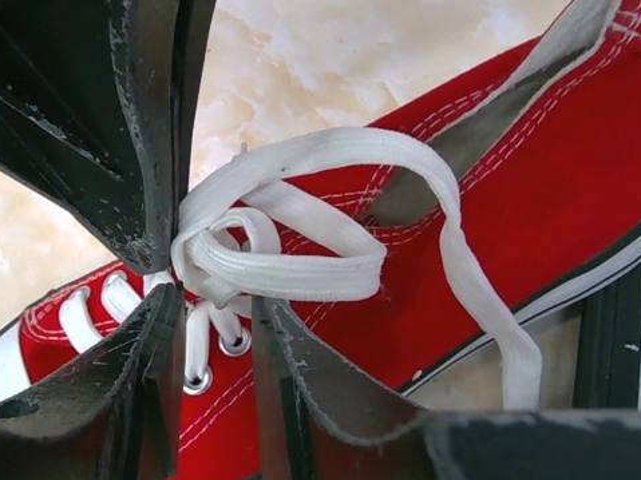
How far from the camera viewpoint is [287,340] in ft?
0.346

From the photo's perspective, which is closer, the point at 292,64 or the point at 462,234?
the point at 462,234

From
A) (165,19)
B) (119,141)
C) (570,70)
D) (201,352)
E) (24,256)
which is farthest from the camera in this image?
(24,256)

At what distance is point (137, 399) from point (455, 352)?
0.100m

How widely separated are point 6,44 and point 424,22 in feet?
0.601

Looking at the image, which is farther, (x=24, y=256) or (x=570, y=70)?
(x=24, y=256)

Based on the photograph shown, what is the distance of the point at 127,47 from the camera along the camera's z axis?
8.9 centimetres

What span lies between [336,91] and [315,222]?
107 mm

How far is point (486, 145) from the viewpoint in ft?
0.520

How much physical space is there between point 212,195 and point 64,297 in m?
0.074

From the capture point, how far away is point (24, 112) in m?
0.109

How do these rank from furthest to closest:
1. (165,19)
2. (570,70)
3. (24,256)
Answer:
1. (24,256)
2. (570,70)
3. (165,19)

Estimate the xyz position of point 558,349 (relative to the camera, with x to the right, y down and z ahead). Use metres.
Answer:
(0.075, 0.035, 0.199)

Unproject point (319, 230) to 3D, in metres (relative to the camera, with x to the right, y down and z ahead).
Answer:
(-0.001, -0.002, 0.149)

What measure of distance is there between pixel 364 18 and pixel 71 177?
0.530 ft

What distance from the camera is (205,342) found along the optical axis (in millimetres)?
166

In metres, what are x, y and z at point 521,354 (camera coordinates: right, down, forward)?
(0.052, 0.030, 0.163)

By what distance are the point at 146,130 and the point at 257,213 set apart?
0.147 feet

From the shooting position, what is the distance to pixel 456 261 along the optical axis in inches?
5.92

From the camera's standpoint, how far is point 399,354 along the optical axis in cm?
16.1

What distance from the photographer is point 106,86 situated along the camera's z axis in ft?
0.352

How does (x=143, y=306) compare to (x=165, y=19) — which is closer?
(x=165, y=19)

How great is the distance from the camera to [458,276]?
0.498 ft
